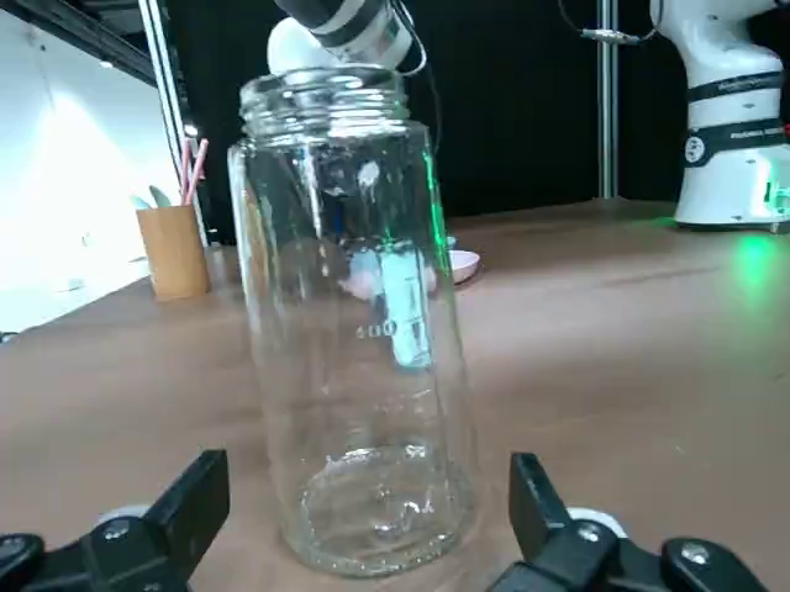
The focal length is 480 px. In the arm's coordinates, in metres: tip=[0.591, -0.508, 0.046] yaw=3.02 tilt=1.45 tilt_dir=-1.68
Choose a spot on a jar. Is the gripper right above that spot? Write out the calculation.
Jar: pixel (352, 322)
Spot straight below the gripper: (391, 576)
Offset right in the picture ~ 0.000 m
Offset up in the picture ~ 0.008 m
Picture right, in the arm's axes = (cos(yaw), sin(yaw)) = (cos(3.02), sin(3.02)) = (-0.993, 0.121)
Picture up, in the arm's axes = (-sin(yaw), cos(yaw)) = (-0.121, -0.993)
Move = offset right * picture right + offset up * picture up = 0.000 * (-0.993, 0.121) + 0.008 * (-0.121, -0.993) = (-0.001, -0.008) m
New position = tip + move = (0.591, -0.508) + (-0.001, -0.008) = (0.590, -0.516) m
Length of the move = sqrt((-0.001)**2 + (-0.008)**2) = 0.008 m
Lined up (within 0.02 m)? 0.008 < 0.02, so yes
